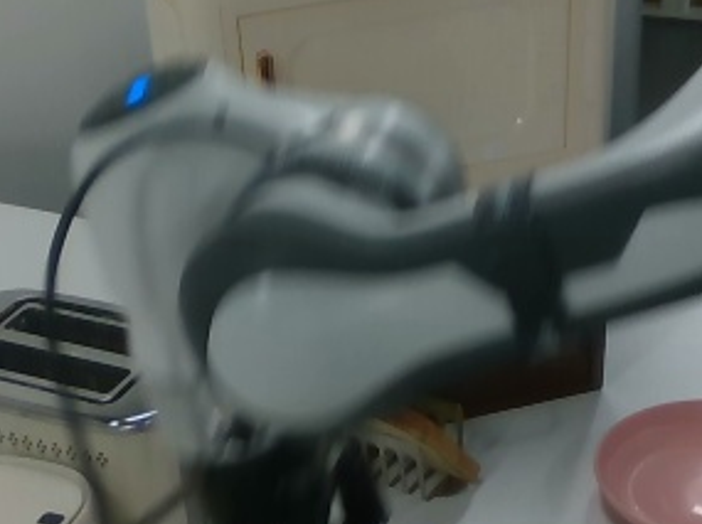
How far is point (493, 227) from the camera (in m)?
0.56
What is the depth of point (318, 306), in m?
0.58
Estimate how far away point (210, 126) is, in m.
0.67
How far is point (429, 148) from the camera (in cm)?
68.0
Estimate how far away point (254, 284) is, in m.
0.59
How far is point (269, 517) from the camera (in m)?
0.77
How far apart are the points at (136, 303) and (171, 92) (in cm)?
10.3
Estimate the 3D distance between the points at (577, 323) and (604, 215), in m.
0.05
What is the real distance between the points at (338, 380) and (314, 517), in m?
0.23
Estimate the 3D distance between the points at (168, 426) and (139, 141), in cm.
15.5
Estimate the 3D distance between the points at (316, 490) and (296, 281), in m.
0.22
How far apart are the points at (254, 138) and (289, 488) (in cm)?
18.9
